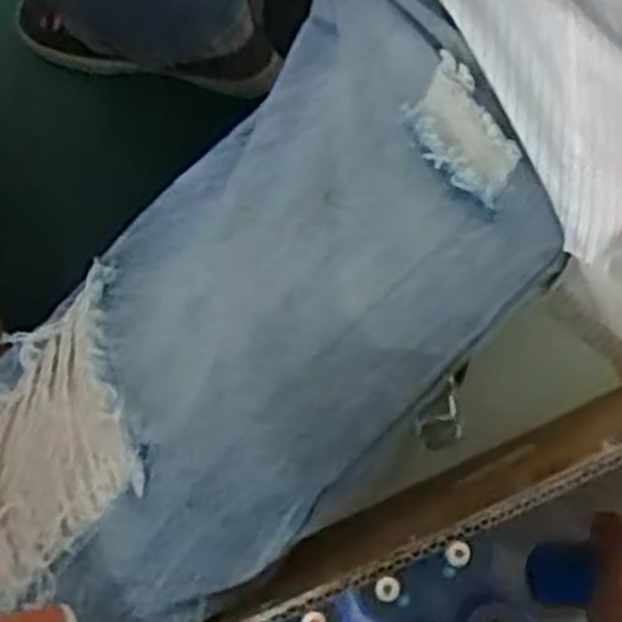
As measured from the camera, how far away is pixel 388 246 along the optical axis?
0.418 metres

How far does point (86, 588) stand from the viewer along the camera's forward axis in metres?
0.403

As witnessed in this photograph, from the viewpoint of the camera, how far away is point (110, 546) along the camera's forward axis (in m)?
0.401

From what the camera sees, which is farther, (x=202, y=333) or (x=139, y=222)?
(x=139, y=222)

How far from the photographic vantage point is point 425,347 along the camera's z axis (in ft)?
1.407

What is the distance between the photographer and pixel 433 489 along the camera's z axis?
0.496 m

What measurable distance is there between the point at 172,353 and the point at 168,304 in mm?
28

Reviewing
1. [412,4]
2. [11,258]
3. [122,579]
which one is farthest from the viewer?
[11,258]

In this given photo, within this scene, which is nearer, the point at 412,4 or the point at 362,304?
the point at 362,304

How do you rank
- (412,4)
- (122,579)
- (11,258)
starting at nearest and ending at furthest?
(122,579)
(412,4)
(11,258)

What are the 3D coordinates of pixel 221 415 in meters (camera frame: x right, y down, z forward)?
(-0.036, 0.042, 0.405)

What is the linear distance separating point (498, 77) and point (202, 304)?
0.539ft

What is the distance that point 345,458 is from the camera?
433 mm

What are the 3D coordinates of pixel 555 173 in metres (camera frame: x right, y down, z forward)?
(0.108, -0.061, 0.419)

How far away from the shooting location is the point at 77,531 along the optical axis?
1.314 ft

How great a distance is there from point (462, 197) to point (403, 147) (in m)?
0.037

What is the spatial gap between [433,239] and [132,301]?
0.141m

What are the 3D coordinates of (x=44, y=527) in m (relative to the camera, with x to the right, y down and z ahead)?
(-0.105, 0.085, 0.401)

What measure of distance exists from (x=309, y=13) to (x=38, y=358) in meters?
0.238

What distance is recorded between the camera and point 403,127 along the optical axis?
1.433 ft

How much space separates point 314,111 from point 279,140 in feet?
0.075

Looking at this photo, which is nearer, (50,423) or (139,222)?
(50,423)

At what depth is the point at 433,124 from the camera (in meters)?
0.434
